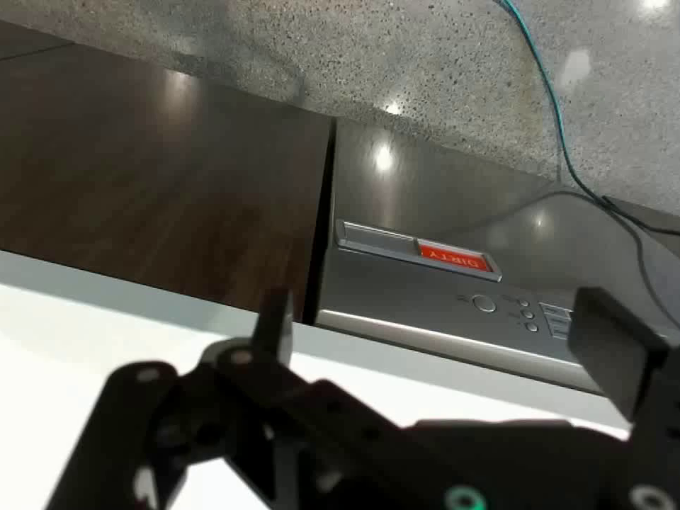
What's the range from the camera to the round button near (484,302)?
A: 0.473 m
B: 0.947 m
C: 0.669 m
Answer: A
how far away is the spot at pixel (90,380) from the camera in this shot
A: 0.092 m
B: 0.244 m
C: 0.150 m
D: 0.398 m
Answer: D
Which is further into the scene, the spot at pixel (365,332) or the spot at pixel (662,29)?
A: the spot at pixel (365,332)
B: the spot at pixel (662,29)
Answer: B
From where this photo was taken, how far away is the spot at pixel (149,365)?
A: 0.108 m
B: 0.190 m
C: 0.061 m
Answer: A
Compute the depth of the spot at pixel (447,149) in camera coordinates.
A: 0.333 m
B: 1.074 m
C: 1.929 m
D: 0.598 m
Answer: B
